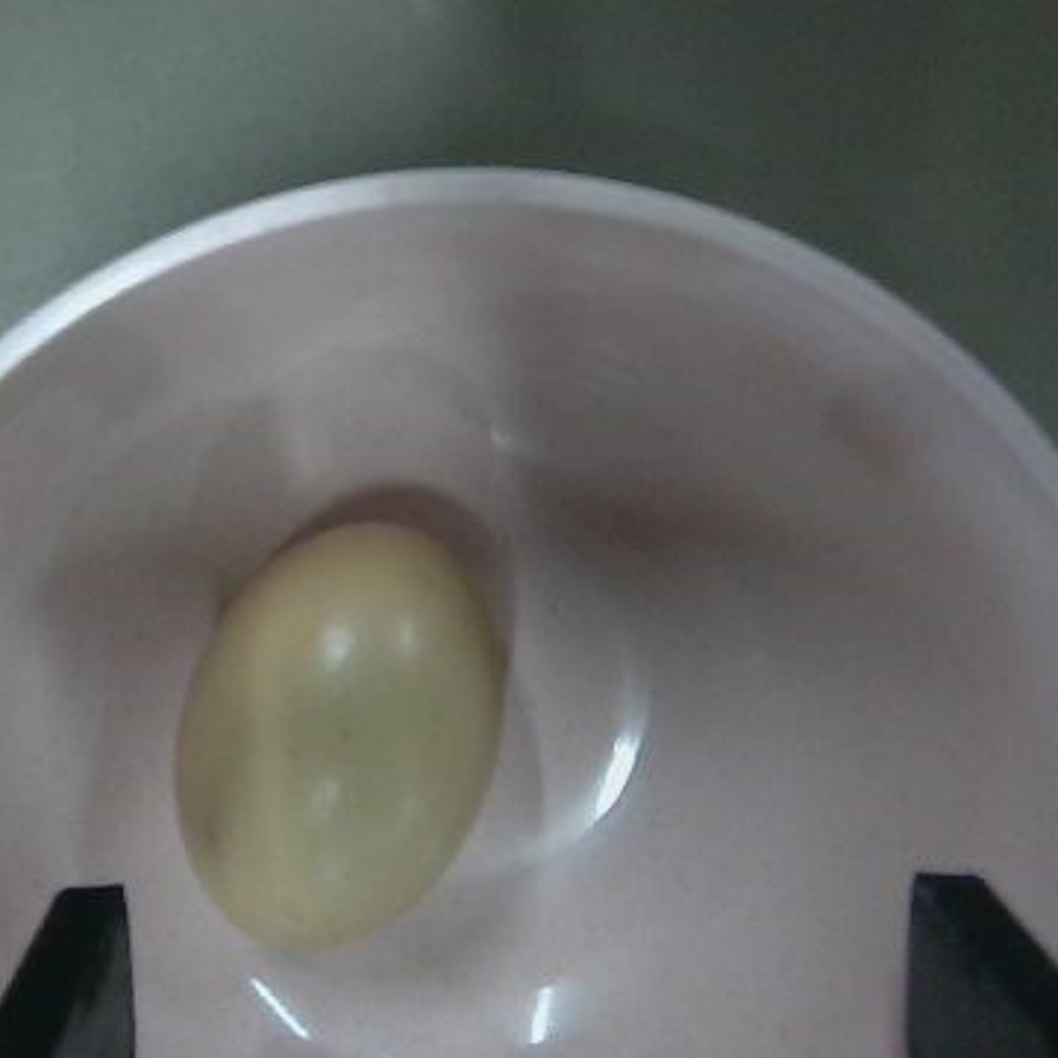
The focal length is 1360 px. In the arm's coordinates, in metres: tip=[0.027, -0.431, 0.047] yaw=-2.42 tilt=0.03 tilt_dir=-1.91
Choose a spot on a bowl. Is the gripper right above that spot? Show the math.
Bowl: pixel (824, 621)
Going straight down, the gripper lands at: (481, 790)
Gap right in the image ≈ 0.046 m
Gap up in the image ≈ 0.029 m
Image right, in the arm's axes = (cos(yaw), sin(yaw)) = (cos(-2.42), sin(-2.42)) = (-0.751, -0.661)
Image up, in the arm's axes = (-sin(yaw), cos(yaw)) = (0.661, -0.751)
Move = gap right * image right + gap up * image up = 0.046 * (-0.751, -0.661) + 0.029 * (0.661, -0.751) = (-0.015, -0.052) m
Goal = tip + move = (0.027, -0.431) + (-0.015, -0.052) = (0.012, -0.483) m
Length of the move = sqrt((-0.015)^2 + (-0.052)^2) = 0.054 m
Lined up (within 0.02 m)? 0.054 >= 0.02, so no
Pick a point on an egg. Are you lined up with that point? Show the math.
Egg: pixel (342, 712)
Going straight down, the gripper lands at: (481, 790)
Gap right in the image ≈ -0.020 m
Gap up in the image ≈ 0.020 m
Image right, in the arm's axes = (cos(yaw), sin(yaw)) = (cos(-2.42), sin(-2.42)) = (-0.751, -0.661)
Image up, in the arm's axes = (-sin(yaw), cos(yaw)) = (0.661, -0.751)
Move = gap right * image right + gap up * image up = -0.020 * (-0.751, -0.661) + 0.020 * (0.661, -0.751) = (0.028, -0.002) m
Goal = tip + move = (0.027, -0.431) + (0.028, -0.002) = (0.055, -0.433) m
Length of the move = sqrt(0.028^2 + (-0.002)^2) = 0.028 m
Lined up (within 0.02 m)? 0.028 >= 0.02, so no
